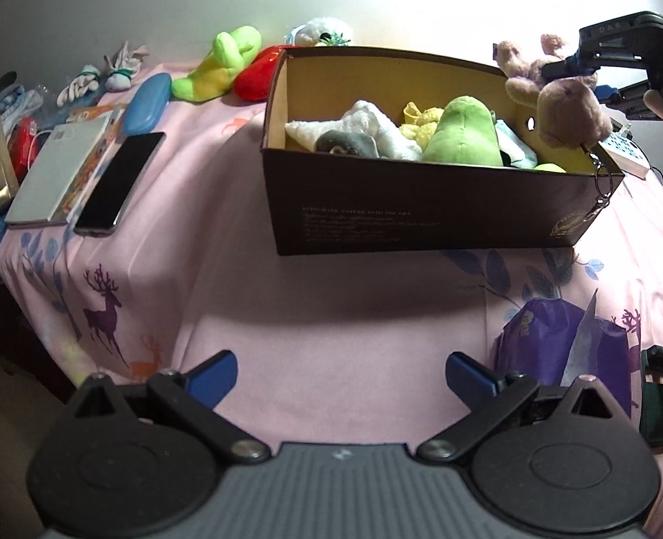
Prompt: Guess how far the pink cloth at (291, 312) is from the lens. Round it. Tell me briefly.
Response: The pink cloth at (291, 312) appears at a camera distance of 10 in.

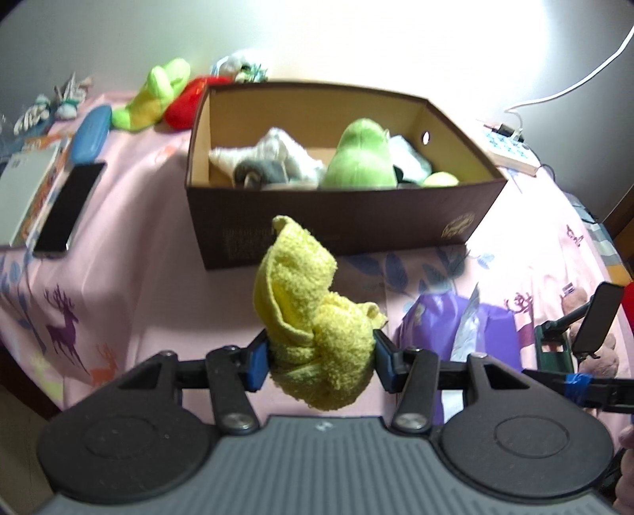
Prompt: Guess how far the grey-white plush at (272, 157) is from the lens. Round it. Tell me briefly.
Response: The grey-white plush at (272, 157) appears at a camera distance of 13 in.

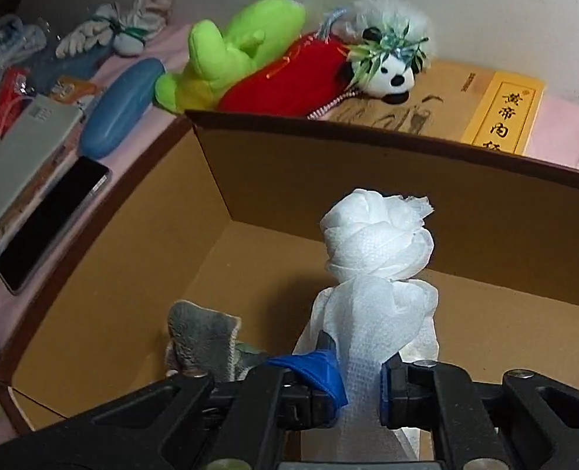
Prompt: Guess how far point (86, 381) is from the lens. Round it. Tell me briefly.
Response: Point (86, 381) appears at a camera distance of 10 in.

